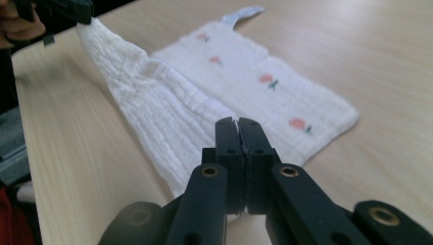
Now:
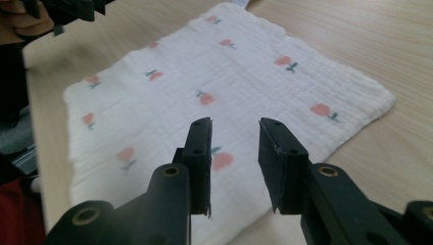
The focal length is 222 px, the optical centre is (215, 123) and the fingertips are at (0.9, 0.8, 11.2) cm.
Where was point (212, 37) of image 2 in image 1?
[202, 53]
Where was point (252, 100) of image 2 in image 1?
[238, 114]
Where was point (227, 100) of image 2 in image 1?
[216, 113]
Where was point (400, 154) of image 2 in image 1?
[362, 163]
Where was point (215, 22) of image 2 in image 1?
[205, 40]
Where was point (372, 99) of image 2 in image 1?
[341, 114]
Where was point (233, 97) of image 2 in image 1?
[221, 110]
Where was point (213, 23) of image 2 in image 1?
[203, 41]
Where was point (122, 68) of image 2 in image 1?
[116, 81]
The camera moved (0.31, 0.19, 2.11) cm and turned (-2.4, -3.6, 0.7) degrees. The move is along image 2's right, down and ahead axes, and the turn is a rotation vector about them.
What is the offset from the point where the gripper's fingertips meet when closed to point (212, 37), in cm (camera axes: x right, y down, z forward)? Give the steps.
Match in image 1: (202, 53)
Lens distortion: small
Without the rotation = (202, 53) rotated by (2.4, 3.6, -0.7) degrees = (215, 43)
Shift in y = 43 − 37 = 6 px, too small to triangulate
Estimated depth ≈ 30.8 cm
Right of the camera = (x − centre x) × depth ÷ focal length = (212 − 215) × 30.8 ÷ 222 = -0.4 cm
Down from the camera = (y − centre y) × depth ÷ focal length = (37 − 123) × 30.8 ÷ 222 = -11.9 cm
Offset = (right, down, depth) − fingertips = (-0.4, -11.9, 30.8) − (0.9, 0.8, 11.2) = (-1.3, -12.7, 19.6) cm
If I closed now, would that point be between the fingertips? no
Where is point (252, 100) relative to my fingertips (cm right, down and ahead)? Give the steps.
Match in image 1: (238, 114)
Lens distortion: small
Without the rotation = (238, 114) rotated by (2.4, 3.6, -0.7) degrees = (252, 104)
Shift in y = 104 − 100 = 4 px, too small to triangulate
Estimated depth ≈ 22.1 cm
Right of the camera = (x − centre x) × depth ÷ focal length = (252 − 215) × 22.1 ÷ 222 = 3.7 cm
Down from the camera = (y − centre y) × depth ÷ focal length = (100 − 123) × 22.1 ÷ 222 = -2.3 cm
Offset = (right, down, depth) − fingertips = (3.7, -2.3, 22.1) − (0.9, 0.8, 11.2) = (2.8, -3.1, 10.9) cm
If I closed now, would that point be between the fingertips? no
